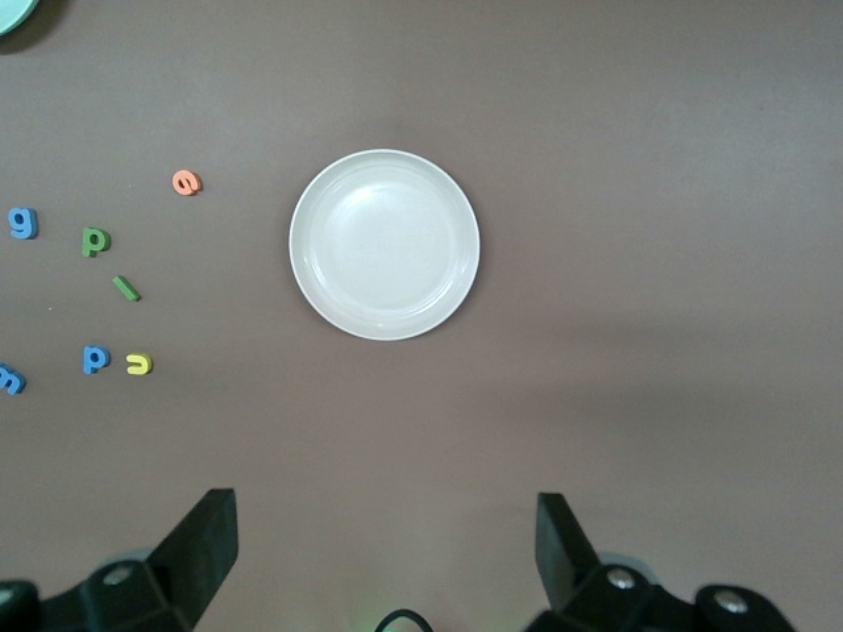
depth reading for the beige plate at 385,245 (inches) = 21.7
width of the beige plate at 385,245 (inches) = 7.9
